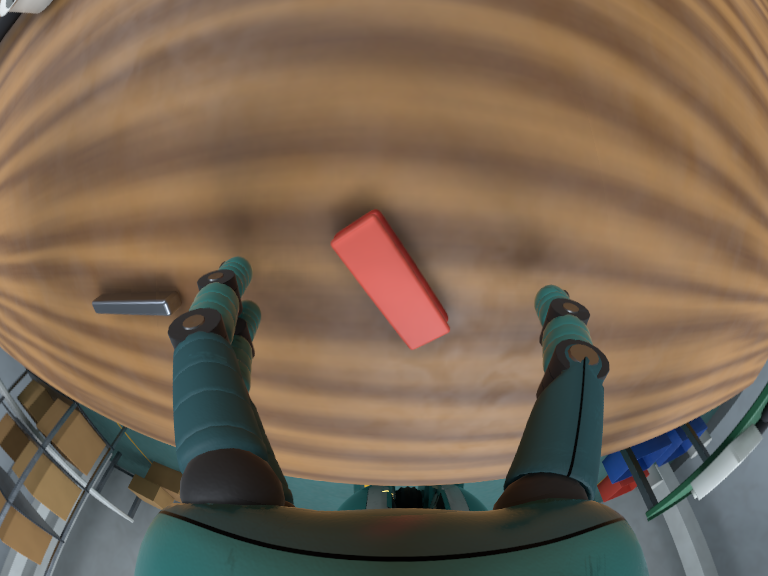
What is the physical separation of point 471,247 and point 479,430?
0.154m

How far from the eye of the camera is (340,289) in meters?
0.150

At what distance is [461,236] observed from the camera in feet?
0.444

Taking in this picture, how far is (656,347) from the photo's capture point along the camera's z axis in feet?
0.552

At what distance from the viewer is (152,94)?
9.8 centimetres

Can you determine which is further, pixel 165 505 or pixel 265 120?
pixel 165 505

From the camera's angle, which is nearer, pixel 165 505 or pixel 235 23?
pixel 235 23

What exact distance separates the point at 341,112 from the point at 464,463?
0.285 meters

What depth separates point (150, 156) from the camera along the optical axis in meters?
0.115

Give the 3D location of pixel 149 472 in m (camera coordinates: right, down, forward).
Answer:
(-2.695, 2.120, 2.063)

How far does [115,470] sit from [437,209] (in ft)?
20.148

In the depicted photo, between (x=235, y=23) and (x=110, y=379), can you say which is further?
(x=110, y=379)

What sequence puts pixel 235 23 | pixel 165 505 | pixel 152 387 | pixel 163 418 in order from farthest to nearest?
pixel 165 505 → pixel 163 418 → pixel 152 387 → pixel 235 23

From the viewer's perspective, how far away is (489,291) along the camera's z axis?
5.84 inches

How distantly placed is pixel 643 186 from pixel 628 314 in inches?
3.54

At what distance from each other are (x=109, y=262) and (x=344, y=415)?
21.4 centimetres

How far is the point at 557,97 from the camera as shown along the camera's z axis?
0.100 m

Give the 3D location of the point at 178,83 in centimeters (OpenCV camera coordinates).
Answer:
(-10.8, -10.8, 9.8)

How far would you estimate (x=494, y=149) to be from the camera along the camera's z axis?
0.379ft

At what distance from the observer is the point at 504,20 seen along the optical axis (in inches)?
3.34

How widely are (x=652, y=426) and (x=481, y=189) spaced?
0.394 m

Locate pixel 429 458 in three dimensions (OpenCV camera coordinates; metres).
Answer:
(0.040, 0.151, 0.224)

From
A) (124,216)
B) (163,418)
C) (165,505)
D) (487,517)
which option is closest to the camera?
(487,517)
